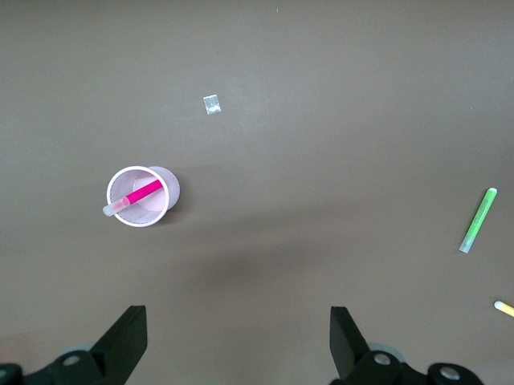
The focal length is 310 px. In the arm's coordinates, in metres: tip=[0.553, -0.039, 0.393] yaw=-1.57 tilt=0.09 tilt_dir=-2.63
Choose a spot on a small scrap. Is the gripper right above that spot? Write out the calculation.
Small scrap: pixel (212, 105)
Spot straight below the gripper: (244, 194)
Gap right in the picture ≈ -0.050 m
Gap up in the picture ≈ 0.157 m
Picture right, in the arm's axes = (cos(yaw), sin(yaw)) = (cos(-1.57), sin(-1.57)) = (0.001, -1.000)
Picture up, in the arm's axes = (-sin(yaw), cos(yaw)) = (1.000, 0.001)
Move = gap right × picture right + gap up × picture up = -0.050 × (0.001, -1.000) + 0.157 × (1.000, 0.001) = (0.157, 0.050) m
Goal = tip + move = (0.553, -0.039) + (0.157, 0.050) = (0.710, 0.011) m
Length of the move = √(0.157² + 0.050²) = 0.165 m
Lined up (within 0.02 m)? 0.165 ≥ 0.02, so no
